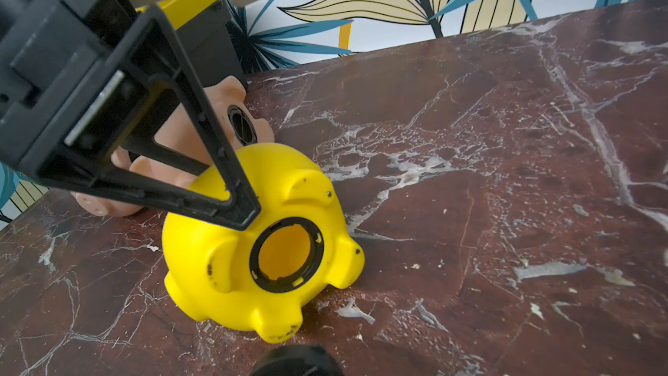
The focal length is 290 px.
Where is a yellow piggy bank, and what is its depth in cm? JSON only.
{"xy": [242, 279], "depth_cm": 15.7}
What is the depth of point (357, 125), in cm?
33.5
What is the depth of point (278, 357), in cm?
9.1
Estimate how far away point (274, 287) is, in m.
0.172
